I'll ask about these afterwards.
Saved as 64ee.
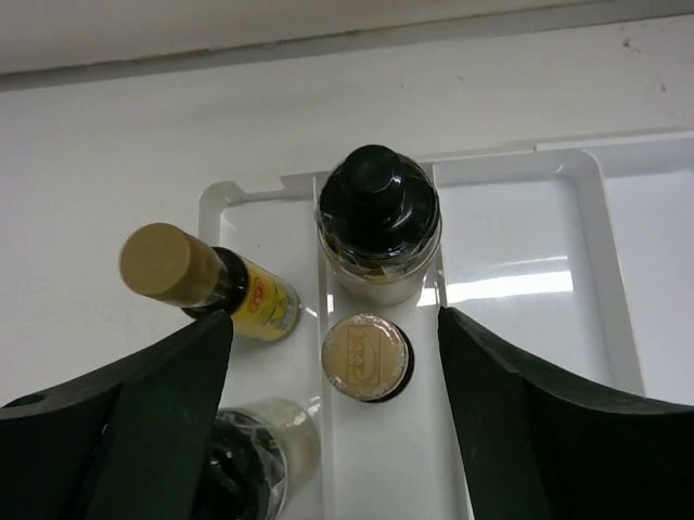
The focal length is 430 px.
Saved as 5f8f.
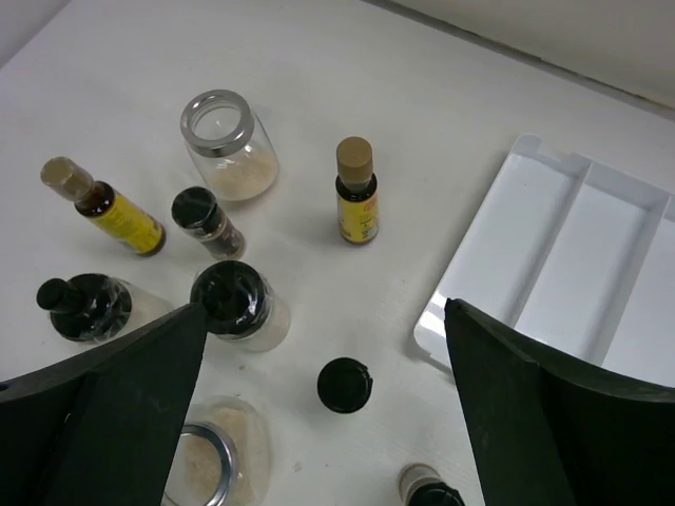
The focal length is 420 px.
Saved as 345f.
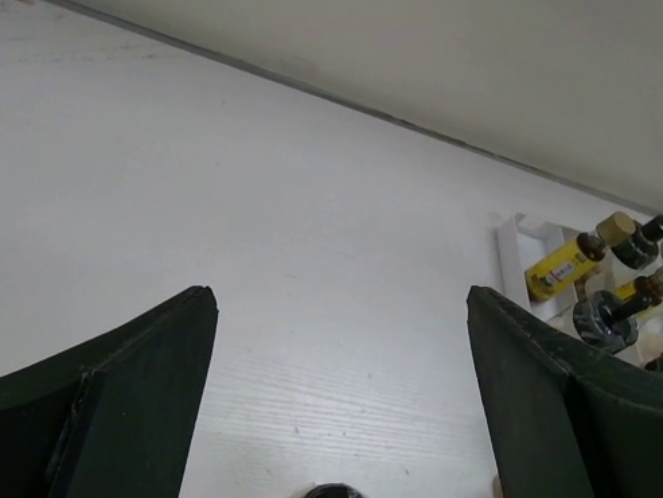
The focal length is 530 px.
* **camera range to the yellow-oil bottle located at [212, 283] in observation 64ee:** 17.1 centimetres
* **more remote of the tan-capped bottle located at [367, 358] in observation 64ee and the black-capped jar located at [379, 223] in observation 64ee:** the black-capped jar
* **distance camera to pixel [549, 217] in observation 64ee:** 29.7 centimetres
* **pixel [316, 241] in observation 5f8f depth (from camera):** 45.6 centimetres
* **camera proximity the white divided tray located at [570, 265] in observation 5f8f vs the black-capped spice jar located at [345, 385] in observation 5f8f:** the black-capped spice jar
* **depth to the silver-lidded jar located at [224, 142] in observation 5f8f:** 38.3 centimetres
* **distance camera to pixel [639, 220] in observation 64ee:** 29.1 centimetres
